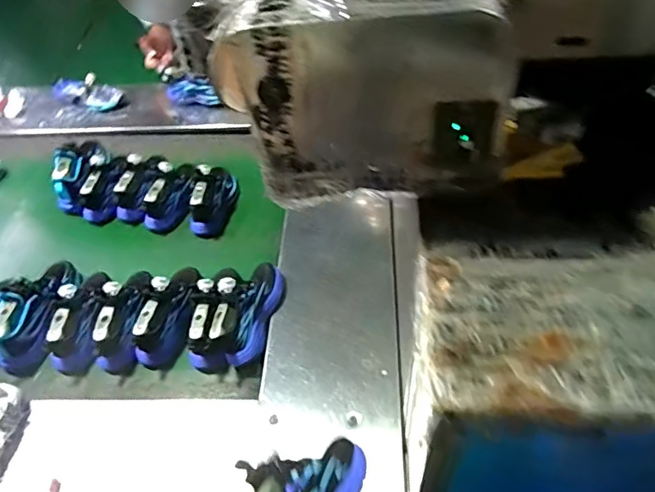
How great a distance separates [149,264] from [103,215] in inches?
6.65

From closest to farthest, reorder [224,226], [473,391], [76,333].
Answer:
[473,391] < [76,333] < [224,226]

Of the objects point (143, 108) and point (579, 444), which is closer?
point (579, 444)

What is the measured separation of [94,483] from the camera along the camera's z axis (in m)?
0.827

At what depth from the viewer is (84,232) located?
49.17 inches

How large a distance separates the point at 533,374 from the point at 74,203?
3.642 ft

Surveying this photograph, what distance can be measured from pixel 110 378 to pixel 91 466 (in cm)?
17.9

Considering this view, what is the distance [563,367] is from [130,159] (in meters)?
1.108

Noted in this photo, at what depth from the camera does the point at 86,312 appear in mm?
986

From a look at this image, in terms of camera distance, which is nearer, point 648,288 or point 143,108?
point 648,288

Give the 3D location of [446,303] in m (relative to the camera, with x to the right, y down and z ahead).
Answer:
(0.117, 0.055, 0.496)

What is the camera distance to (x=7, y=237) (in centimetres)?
128.9

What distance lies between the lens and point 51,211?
1.276 m

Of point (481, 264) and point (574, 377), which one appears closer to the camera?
point (574, 377)

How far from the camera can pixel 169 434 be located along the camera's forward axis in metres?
0.869

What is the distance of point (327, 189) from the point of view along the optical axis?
0.564m

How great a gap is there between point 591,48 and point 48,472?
947mm

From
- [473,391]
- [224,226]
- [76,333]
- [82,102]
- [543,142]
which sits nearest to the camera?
[473,391]

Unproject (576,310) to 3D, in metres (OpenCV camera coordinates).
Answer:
(0.239, 0.062, 0.486)

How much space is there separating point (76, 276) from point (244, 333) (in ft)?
1.402

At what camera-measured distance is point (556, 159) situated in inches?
22.47

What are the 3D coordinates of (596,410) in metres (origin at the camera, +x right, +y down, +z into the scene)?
(0.222, 0.135, 0.421)

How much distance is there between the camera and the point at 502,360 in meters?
0.462
